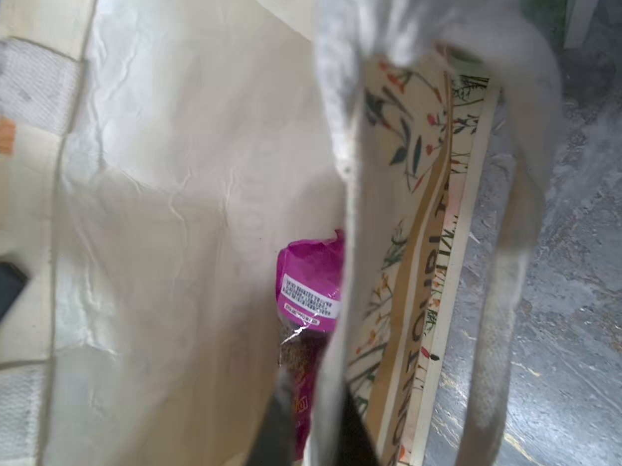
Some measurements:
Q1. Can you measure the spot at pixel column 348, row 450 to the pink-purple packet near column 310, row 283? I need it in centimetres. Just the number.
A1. 16.8

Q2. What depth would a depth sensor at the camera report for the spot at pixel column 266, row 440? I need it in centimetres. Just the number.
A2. 7.3

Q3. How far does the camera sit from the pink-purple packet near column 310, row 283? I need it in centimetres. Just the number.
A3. 23.7

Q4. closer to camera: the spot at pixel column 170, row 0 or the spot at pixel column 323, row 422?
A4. spot at pixel column 323, row 422

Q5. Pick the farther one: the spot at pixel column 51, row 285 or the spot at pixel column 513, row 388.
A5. spot at pixel column 513, row 388

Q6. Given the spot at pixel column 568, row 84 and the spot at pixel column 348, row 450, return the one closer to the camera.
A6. spot at pixel column 348, row 450

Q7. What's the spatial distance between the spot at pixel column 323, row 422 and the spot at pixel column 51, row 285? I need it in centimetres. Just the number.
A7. 17.4

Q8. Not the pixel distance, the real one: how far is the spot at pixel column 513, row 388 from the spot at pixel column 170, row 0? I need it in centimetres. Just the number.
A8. 35.5

